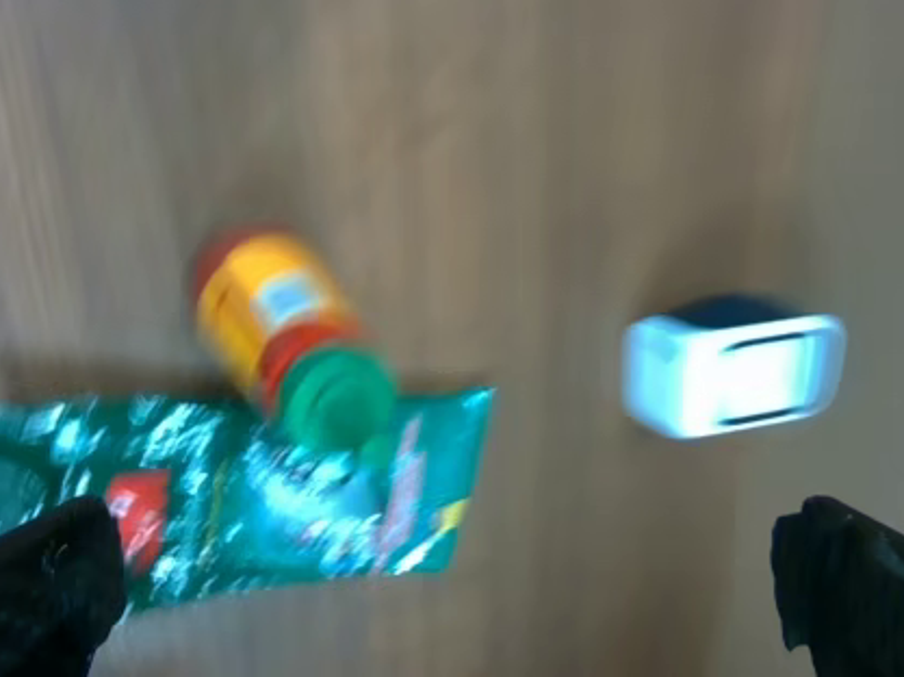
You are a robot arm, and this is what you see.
Operator: Which lateral direction in the image, right or left, should the barcode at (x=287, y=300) be shifted to align with the gripper?
Robot: Right.
Operator: Judging by the picture, is the gripper right of the packet or left of it?
Robot: Right.
Operator: Is a 30 centimeters forward movement of the gripper going to overshoot the barcode with the fingertips?
Robot: Yes.
Operator: The barcode remains still. In the picture, must the packet travel down or up to get to it?
Robot: Up.
Operator: Would advancing the gripper 10 centimeters along its pointing direction carry the fingertips beyond the point level with the packet?
Robot: No.
